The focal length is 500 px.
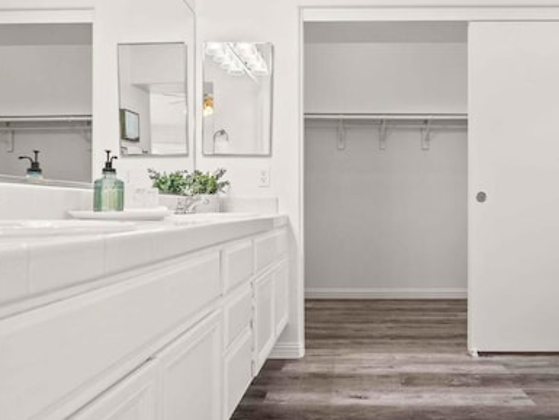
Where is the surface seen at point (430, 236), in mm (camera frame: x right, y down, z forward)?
(1313, 227, 4237)

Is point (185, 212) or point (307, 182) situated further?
point (307, 182)

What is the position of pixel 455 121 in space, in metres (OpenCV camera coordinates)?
(1.50, -0.76, 4.09)

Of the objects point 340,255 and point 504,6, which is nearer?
point 504,6

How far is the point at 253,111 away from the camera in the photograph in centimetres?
282

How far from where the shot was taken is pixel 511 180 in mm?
2705

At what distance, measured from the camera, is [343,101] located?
4146mm

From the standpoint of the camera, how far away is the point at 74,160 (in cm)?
187

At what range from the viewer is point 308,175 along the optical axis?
14.3ft

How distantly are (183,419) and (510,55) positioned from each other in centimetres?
253

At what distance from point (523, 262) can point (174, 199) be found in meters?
1.92

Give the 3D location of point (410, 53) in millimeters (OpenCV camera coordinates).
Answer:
(1080, -1297, 3998)

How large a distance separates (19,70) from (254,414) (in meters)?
1.45

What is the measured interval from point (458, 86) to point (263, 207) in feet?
7.21

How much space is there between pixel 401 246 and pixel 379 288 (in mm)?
410

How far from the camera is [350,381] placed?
2.35 m

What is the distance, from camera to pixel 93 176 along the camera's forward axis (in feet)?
6.54

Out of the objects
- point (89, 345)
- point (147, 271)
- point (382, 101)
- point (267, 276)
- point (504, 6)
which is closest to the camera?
point (89, 345)

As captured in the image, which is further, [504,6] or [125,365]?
[504,6]

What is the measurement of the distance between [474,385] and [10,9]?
226 cm

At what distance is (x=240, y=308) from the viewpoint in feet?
5.57

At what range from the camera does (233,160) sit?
287cm

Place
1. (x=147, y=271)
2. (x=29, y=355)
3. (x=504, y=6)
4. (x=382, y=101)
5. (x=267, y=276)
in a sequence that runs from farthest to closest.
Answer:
(x=382, y=101)
(x=504, y=6)
(x=267, y=276)
(x=147, y=271)
(x=29, y=355)
